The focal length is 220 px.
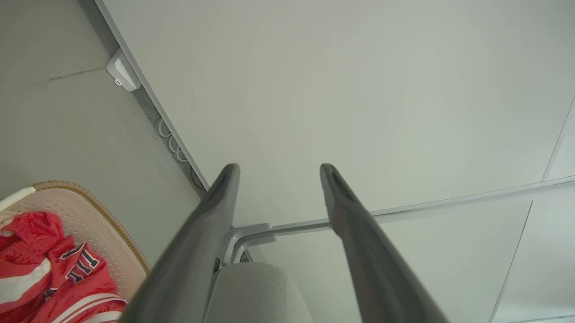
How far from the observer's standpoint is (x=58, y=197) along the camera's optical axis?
325mm

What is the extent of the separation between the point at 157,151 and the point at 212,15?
1.478ft

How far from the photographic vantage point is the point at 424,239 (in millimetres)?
914

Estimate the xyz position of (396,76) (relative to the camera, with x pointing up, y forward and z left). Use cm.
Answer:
(21.1, 58.5, -29.6)

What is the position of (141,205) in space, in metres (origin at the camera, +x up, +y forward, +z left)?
(-0.144, 0.613, 0.406)

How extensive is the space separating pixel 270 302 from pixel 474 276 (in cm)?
108.4

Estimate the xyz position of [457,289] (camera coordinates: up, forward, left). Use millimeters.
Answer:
(-705, 1104, -898)

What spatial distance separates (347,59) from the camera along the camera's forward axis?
57.1 centimetres

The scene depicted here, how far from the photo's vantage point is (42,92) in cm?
42.5

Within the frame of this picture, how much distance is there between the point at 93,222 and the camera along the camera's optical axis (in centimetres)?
36.4

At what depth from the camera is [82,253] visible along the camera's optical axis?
351 mm

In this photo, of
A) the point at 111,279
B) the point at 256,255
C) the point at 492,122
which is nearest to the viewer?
the point at 111,279

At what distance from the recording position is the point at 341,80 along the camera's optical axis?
600 millimetres

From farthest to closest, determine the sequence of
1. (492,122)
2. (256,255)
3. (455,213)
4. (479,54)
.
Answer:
(256,255), (455,213), (492,122), (479,54)

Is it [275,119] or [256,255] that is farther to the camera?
[256,255]

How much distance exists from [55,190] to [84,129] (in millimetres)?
260

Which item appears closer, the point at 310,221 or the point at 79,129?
the point at 79,129

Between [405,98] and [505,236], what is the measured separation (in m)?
0.81

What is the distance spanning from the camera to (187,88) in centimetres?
63.0

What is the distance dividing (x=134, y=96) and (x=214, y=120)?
0.837 ft

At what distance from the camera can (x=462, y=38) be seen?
0.53m

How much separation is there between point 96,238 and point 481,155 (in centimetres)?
103.4
